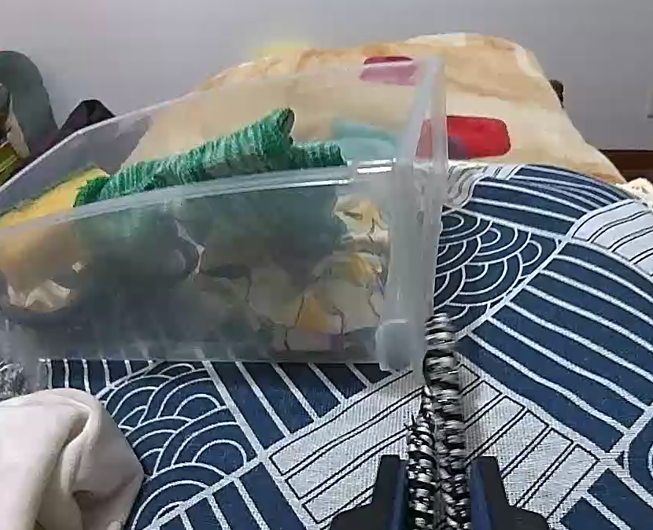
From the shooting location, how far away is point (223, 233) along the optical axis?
5.59 inches

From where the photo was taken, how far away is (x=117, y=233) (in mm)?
151

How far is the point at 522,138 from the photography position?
50.4 cm

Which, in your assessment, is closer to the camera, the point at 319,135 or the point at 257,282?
the point at 257,282

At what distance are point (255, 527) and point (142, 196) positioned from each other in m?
0.10

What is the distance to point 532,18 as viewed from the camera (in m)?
1.32

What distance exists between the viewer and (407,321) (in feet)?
0.48

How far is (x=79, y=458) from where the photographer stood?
0.413ft

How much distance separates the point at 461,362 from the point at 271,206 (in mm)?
82

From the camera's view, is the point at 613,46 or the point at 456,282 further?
the point at 613,46

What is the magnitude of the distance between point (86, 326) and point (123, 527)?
8.9cm

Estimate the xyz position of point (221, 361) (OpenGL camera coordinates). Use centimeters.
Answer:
(-4.1, -3.6, -18.3)

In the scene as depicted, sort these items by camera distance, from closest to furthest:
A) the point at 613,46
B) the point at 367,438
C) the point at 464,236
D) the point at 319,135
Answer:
1. the point at 367,438
2. the point at 464,236
3. the point at 319,135
4. the point at 613,46

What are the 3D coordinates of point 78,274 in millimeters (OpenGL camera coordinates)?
(-95, 1, -169)

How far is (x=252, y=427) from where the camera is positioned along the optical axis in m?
0.15

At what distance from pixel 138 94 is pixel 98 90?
17.1 centimetres

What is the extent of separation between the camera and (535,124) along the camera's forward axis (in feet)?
1.83

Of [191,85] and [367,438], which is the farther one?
[191,85]

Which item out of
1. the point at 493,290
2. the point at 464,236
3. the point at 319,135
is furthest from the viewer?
the point at 319,135

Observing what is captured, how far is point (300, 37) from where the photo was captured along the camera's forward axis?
146.3 centimetres

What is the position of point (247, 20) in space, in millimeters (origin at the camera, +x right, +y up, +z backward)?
(-291, 803, -1440)

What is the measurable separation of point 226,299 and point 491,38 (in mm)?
812

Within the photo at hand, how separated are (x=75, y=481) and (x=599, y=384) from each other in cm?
16.4
